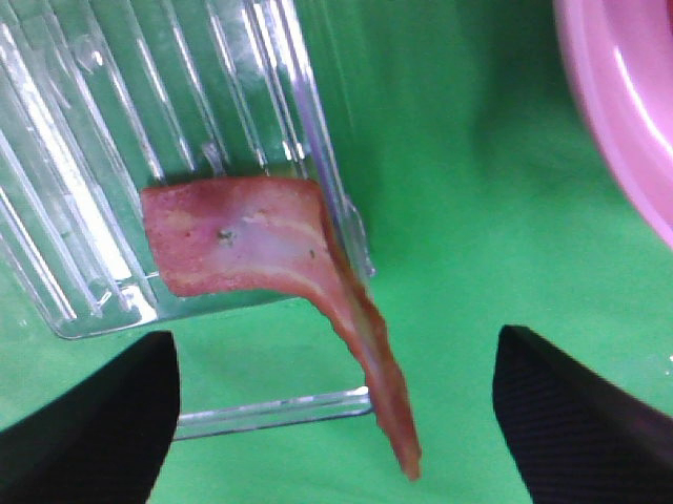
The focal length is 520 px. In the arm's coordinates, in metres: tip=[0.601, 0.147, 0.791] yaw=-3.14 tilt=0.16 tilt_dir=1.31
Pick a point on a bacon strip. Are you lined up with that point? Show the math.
Bacon strip: pixel (229, 233)
Spot straight below the gripper: (337, 280)
Offset right in the image ~ -0.035 m
Offset up in the image ~ 0.002 m
Image right, in the arm's axes = (cos(yaw), sin(yaw)) = (cos(-3.14), sin(-3.14)) = (-1.000, -0.002)
Image up, in the arm's axes = (-sin(yaw), cos(yaw)) = (0.002, -1.000)
Move = offset right * image right + offset up * image up = -0.035 * (-1.000, -0.002) + 0.002 * (0.002, -1.000) = (0.035, -0.002) m
Target = tip + move = (0.601, 0.147) + (0.035, -0.002) = (0.636, 0.145) m
Distance to move = sqrt(0.035**2 + (-0.002)**2) = 0.035 m
Lined up (within 0.02 m)? 0.035 >= 0.02, so no
